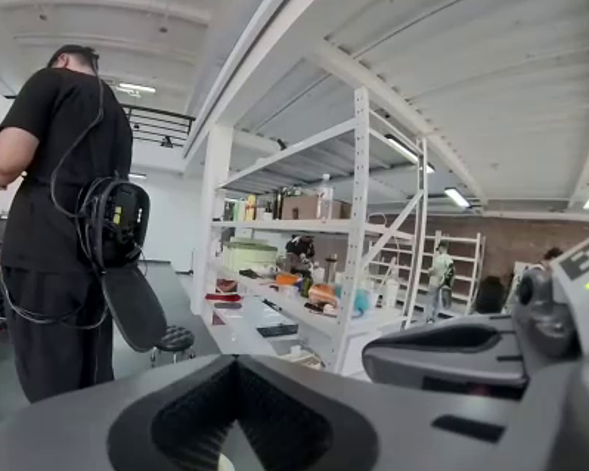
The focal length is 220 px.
Prompt: Between the point at column 341, row 180 and the point at column 205, row 203, how much farther out is the latter?
A: 0.66 m
B: 0.33 m
C: 0.17 m
Response: A

Prompt: Between the point at column 315, row 186 and the point at column 186, row 260, how much farther out is the latter?
A: 5.58 m
B: 3.17 m
C: 1.02 m
D: 1.80 m
Response: B

Prompt: Between the point at column 182, row 324 and the point at column 208, row 307, how much farther out is the latter?
A: 0.65 m
B: 0.18 m
C: 0.35 m
Response: C

Prompt: how far away is the point at column 217, row 188 from the camera in this shot
A: 2.17 m
B: 1.01 m
Response: A

Prompt: How far apart, point to point, are the point at column 205, row 203 and the point at column 186, row 260?
A: 3.41 m
B: 6.76 m
C: 13.40 m
D: 26.57 m
Response: A

